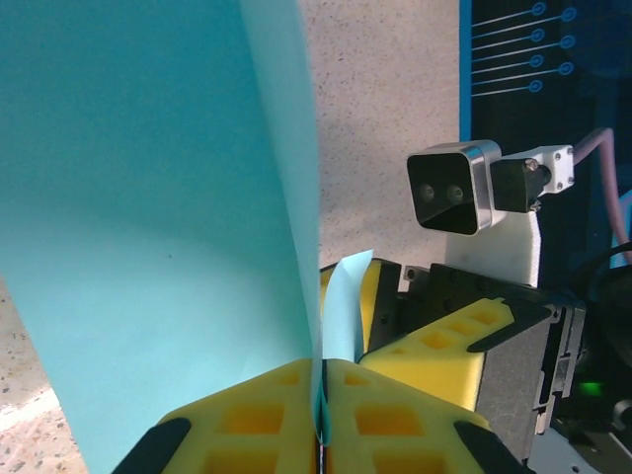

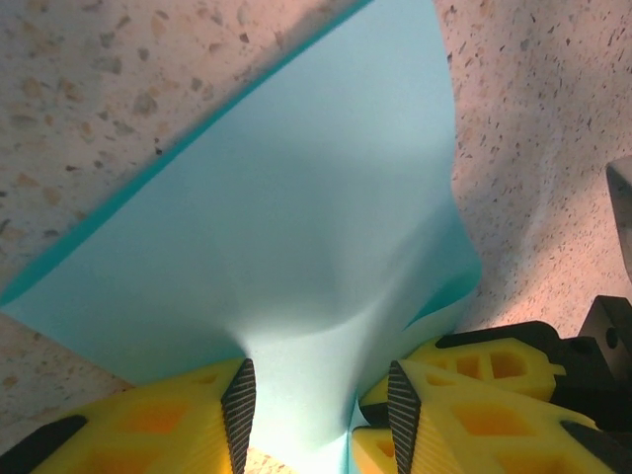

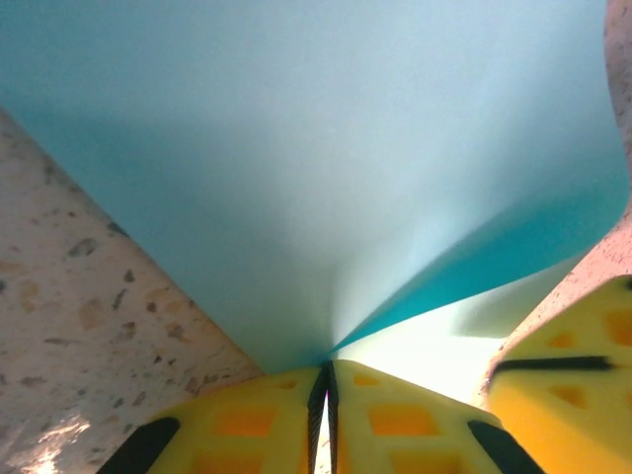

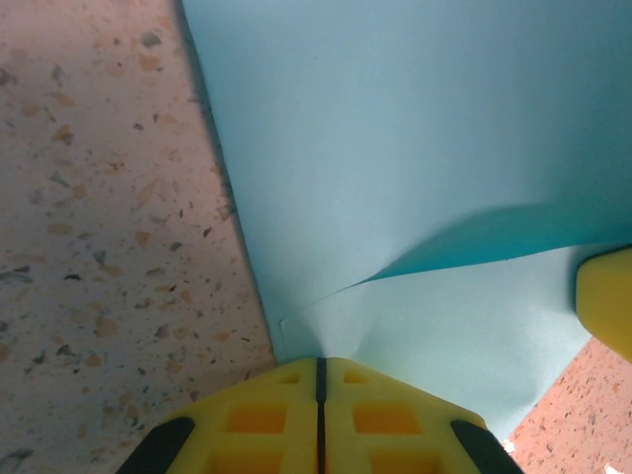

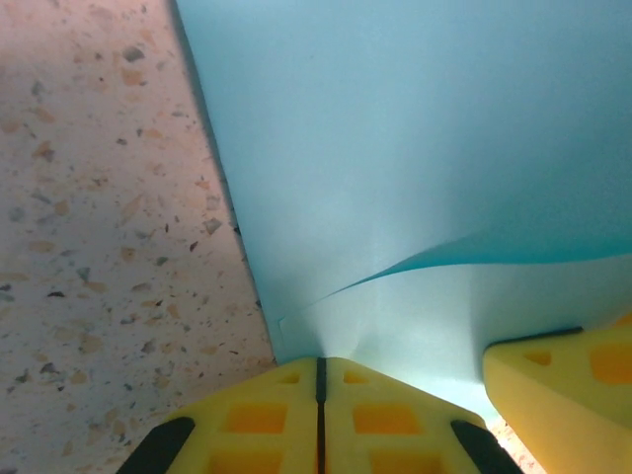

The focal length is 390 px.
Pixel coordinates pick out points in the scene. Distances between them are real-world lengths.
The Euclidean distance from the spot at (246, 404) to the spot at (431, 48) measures 81mm.
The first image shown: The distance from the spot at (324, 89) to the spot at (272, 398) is 303mm.
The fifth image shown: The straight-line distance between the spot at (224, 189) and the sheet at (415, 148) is 43mm.
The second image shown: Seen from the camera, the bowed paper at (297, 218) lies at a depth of 86mm.
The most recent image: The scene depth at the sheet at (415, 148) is 87mm.
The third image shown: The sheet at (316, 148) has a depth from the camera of 62mm.
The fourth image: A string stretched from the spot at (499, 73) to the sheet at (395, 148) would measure 35mm.
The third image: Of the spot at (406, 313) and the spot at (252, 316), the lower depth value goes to the spot at (252, 316).
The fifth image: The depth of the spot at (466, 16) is 83mm.
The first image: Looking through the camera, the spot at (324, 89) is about 330mm away.
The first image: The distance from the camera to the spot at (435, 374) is 120mm.
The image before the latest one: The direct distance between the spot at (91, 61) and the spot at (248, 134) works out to 28mm.
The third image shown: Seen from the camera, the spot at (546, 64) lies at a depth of 78mm.
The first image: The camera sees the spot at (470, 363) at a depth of 118mm.
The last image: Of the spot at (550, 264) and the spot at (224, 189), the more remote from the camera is the spot at (550, 264).
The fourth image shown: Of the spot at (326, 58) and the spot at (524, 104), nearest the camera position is the spot at (326, 58).
